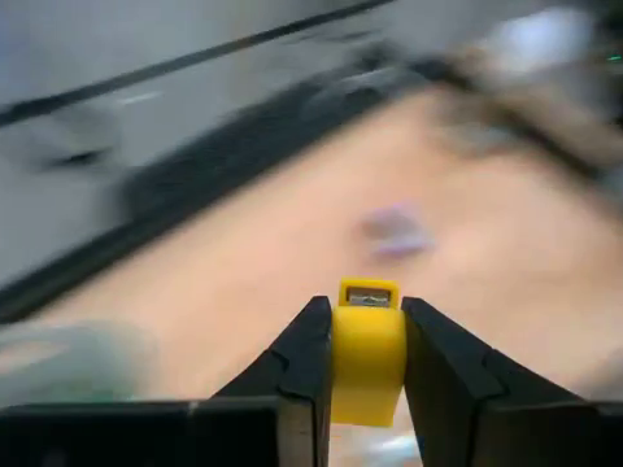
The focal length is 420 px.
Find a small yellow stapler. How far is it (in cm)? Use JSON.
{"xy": [367, 349], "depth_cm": 9.2}
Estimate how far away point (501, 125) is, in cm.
57.0
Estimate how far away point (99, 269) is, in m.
0.294
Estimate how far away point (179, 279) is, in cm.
31.3
